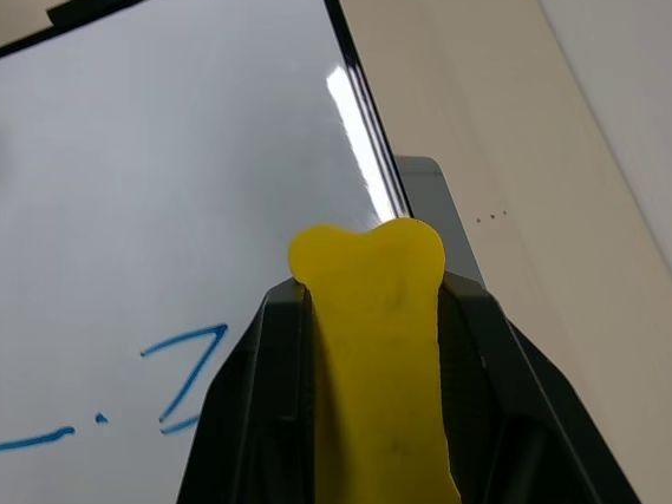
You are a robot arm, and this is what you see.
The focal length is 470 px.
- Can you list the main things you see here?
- Whiteboard, blue marker strokes, yellow object, black gripper fingers, beige wall
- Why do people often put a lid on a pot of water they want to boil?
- To trap heat so it boils faster
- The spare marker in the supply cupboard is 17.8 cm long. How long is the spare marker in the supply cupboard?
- The spare marker is 17.8 cm long.
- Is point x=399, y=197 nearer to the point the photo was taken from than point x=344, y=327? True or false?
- False.
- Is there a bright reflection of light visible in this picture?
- Yes
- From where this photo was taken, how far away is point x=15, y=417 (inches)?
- 5.8 inches.
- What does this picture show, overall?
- A yellow object sits between two black gripper fingers in front of a whiteboard with blue marker strokes on it.
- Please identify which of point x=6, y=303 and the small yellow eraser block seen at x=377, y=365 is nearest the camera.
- The small yellow eraser block seen at x=377, y=365.
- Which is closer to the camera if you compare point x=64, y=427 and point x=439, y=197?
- Point x=64, y=427.
